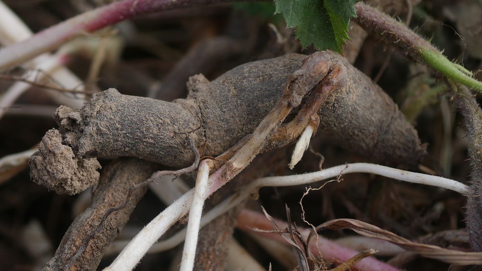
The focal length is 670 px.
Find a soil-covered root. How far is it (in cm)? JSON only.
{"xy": [218, 123], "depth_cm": 17.0}
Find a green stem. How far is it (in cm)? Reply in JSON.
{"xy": [425, 54], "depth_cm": 17.3}
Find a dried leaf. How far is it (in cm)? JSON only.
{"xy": [416, 246], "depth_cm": 16.4}
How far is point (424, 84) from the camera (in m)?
0.206
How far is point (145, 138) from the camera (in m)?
0.167
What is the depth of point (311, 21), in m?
0.170
